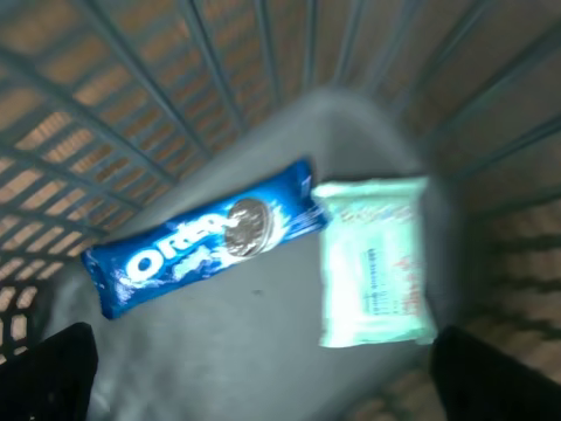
- If a cursor that belongs on the blue Oreo pack located at (146,264) sat on the pale green packet located at (378,311) instead, which way would it be off, left or right?
= right
- After rotating the frame by 180°, which direction from the blue Oreo pack located at (146,264), right or left, would you look to find the pale green packet located at (378,311)?
= left
